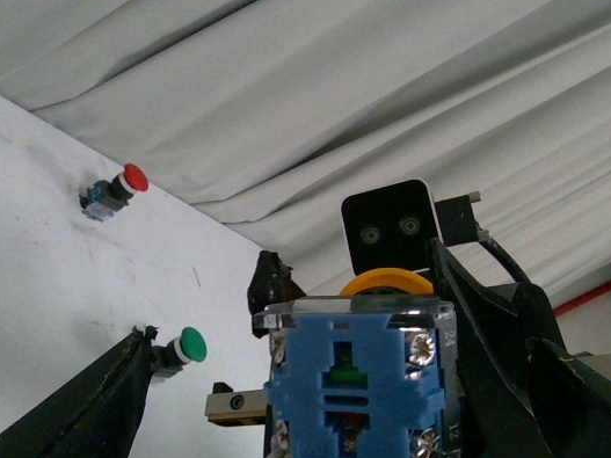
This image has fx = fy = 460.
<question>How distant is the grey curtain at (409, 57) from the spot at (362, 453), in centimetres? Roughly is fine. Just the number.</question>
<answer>64</answer>
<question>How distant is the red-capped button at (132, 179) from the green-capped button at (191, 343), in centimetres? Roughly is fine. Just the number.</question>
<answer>20</answer>
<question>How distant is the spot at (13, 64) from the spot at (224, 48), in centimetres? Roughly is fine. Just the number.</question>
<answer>22</answer>
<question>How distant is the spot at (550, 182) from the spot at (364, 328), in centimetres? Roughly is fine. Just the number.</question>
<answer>116</answer>
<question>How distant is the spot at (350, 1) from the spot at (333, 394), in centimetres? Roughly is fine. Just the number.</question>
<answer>54</answer>
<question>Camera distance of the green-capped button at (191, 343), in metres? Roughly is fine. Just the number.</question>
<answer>0.46</answer>
